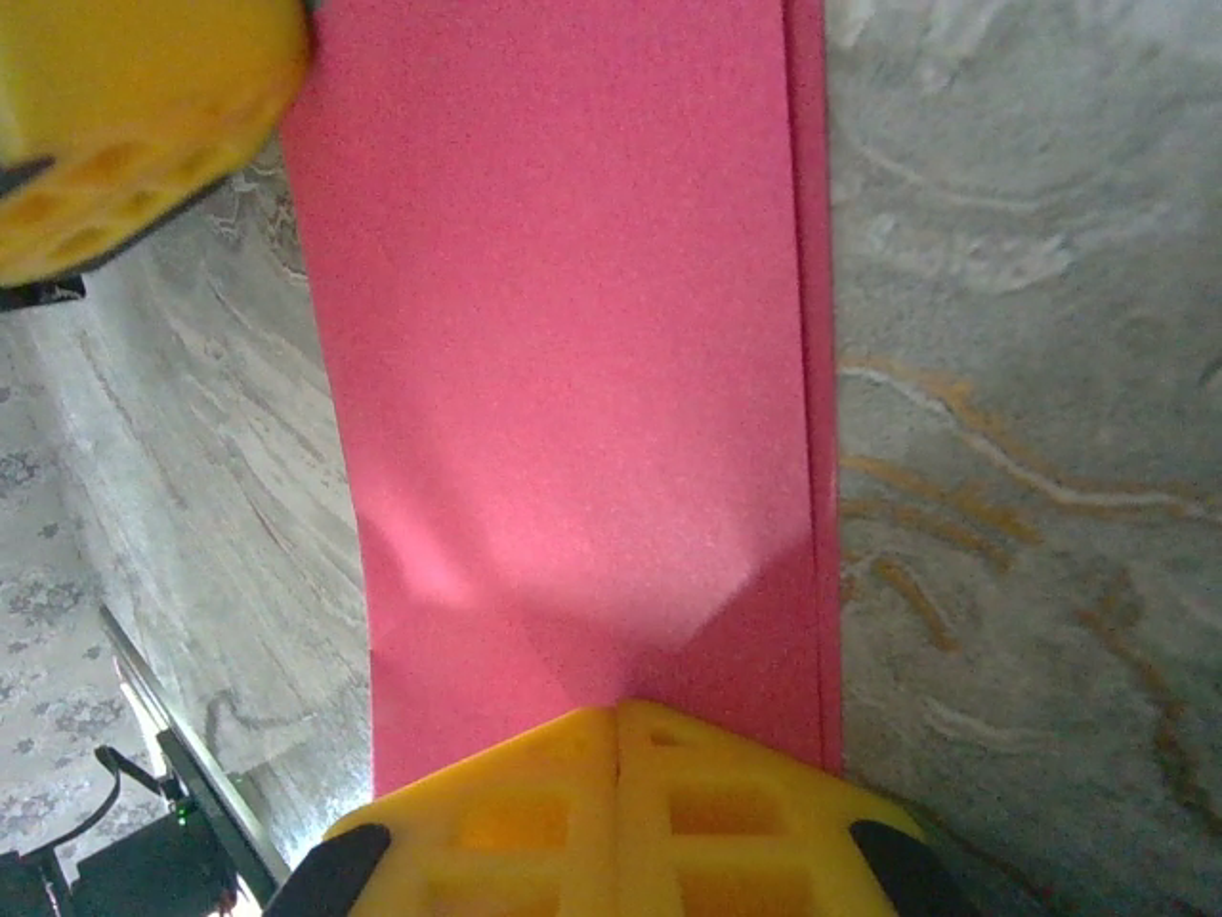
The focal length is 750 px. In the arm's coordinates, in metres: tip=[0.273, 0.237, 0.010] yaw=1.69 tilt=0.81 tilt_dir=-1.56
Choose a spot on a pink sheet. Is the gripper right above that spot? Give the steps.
Pink sheet: pixel (569, 285)
Where the gripper would land: (631, 735)
Error right in the picture ≈ -0.005 m
Error up in the picture ≈ 0.055 m
Picture right, in the arm's axes = (cos(yaw), sin(yaw)) = (cos(1.69), sin(1.69)) = (-0.119, 0.993)
Picture up, in the arm's axes = (-sin(yaw), cos(yaw)) = (-0.993, -0.119)
Move = error right × picture right + error up × picture up = -0.005 × (-0.119, 0.993) + 0.055 × (-0.993, -0.119) = (-0.054, -0.012) m
Goal = tip + move = (0.273, 0.237) + (-0.054, -0.012) = (0.219, 0.225) m
Distance to move = √((-0.054)² + (-0.012)²) = 0.055 m
Lined up (within 0.02 m)? 0.055 ≥ 0.02, so no
